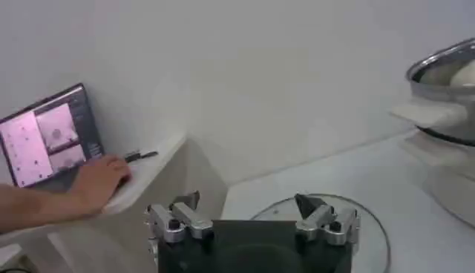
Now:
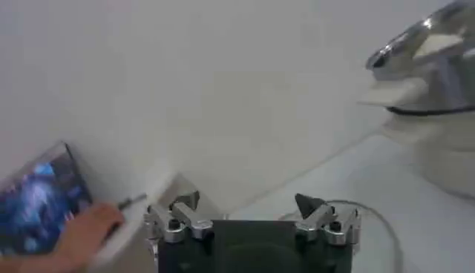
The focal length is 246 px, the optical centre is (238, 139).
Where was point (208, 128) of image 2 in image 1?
[226, 99]
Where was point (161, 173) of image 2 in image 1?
[172, 134]
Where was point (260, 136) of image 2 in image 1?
[277, 117]
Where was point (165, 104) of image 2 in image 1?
[189, 66]
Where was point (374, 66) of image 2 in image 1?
[413, 78]
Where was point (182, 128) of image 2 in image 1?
[201, 94]
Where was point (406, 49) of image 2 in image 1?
[450, 63]
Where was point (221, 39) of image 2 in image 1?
[259, 10]
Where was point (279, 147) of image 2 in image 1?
[292, 132]
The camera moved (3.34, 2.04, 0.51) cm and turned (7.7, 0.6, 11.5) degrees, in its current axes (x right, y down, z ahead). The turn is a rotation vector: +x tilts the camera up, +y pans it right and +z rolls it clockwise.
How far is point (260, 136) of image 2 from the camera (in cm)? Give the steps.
Match in image 1: (277, 117)
Lens distortion: small
Without the rotation = (277, 117) rotated by (-7.7, -0.6, -11.5) degrees = (272, 143)
Shift in x = 272 - 260 = 12 px
Pixels from centre = 272 - 238 = 34 px
Depth = (focal length * move right - pixels from centre * move ahead) / shift = (246 * 3.34 - 34 * 0.51) / 12 = (821.64 - 17.34) / 12 = 804.3 / 12 = 67.0 cm
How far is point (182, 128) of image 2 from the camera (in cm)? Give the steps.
Match in image 1: (201, 94)
Lens distortion: small
Without the rotation = (201, 94) rotated by (-7.7, -0.6, -11.5) degrees = (194, 136)
Shift in x = 194 - 182 = 12 px
Pixels from centre = 194 - 238 = -44 px
Depth = (focal length * move right - pixels from centre * move ahead) / shift = (246 * 3.34 - (-44) * 0.51) / 12 = (821.64 - (-22.44)) / 12 = 844.08 / 12 = 70.3 cm
